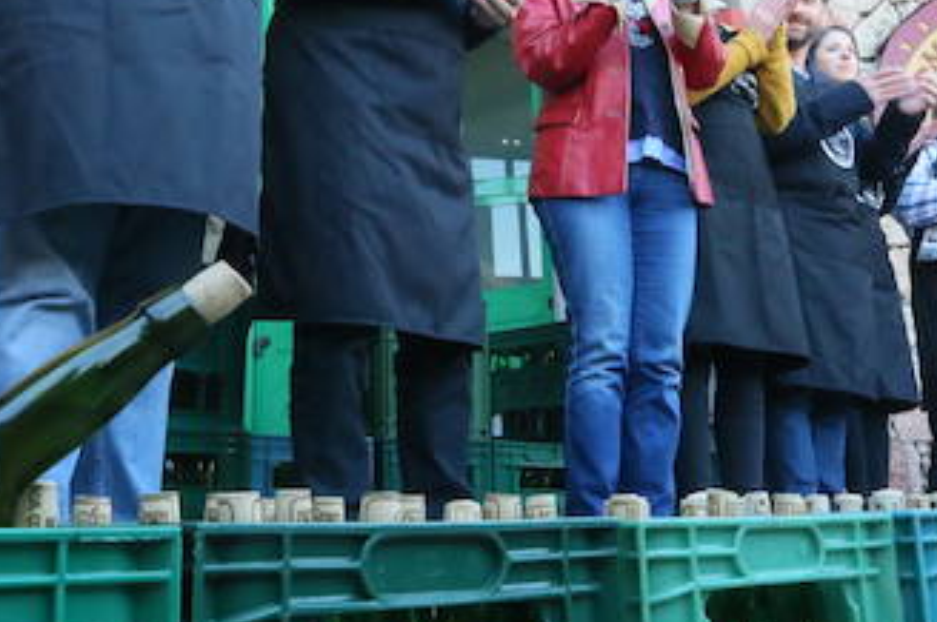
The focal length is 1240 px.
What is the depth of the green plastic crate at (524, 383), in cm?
385.4
